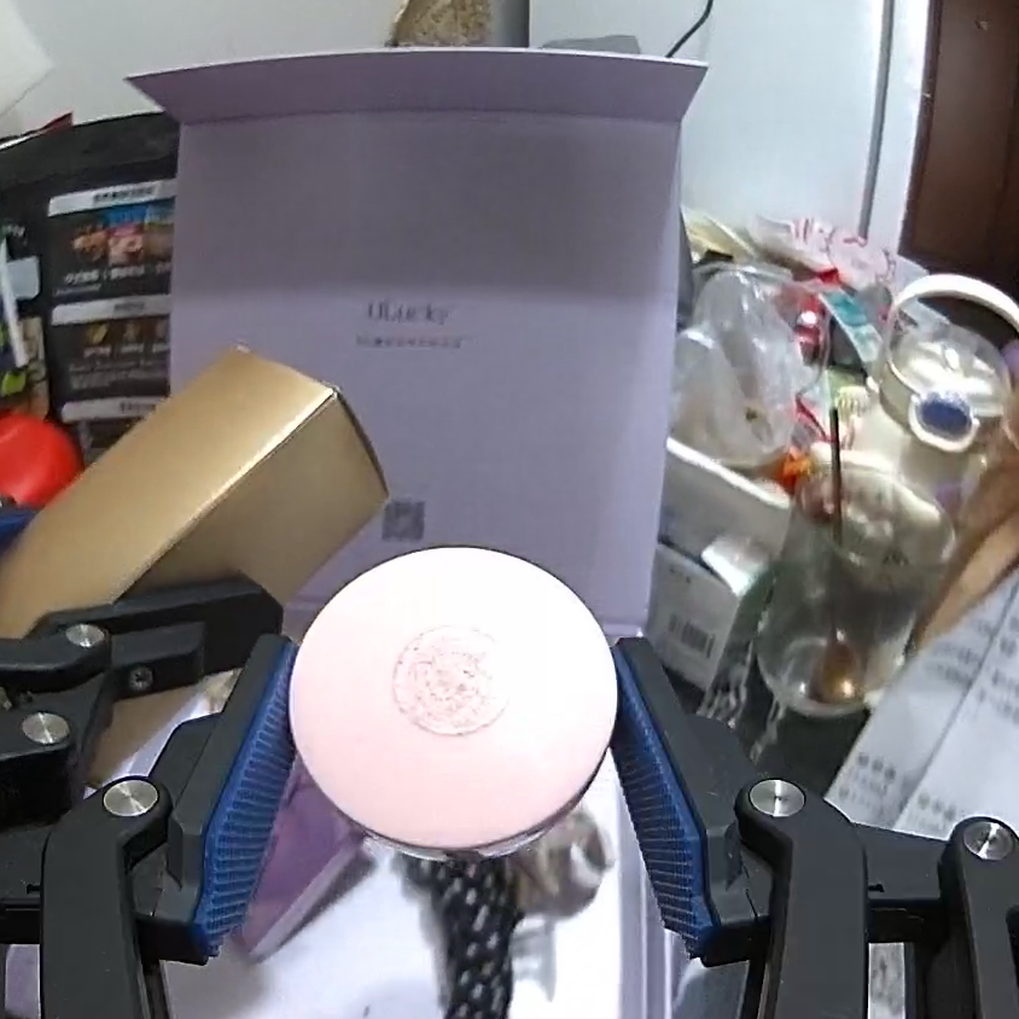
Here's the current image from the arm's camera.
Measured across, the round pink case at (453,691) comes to 4.9 centimeters.
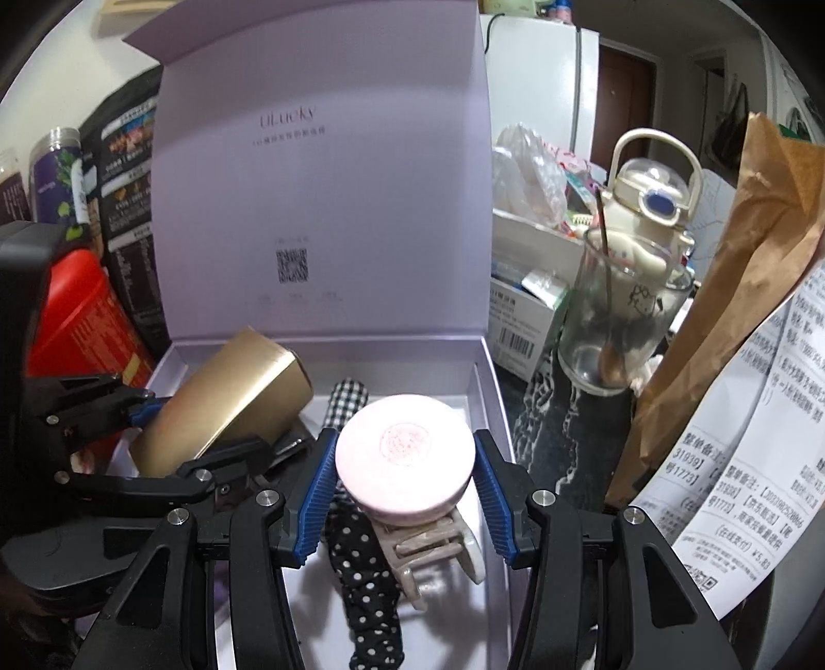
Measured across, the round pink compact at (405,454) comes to 4.8 centimeters.
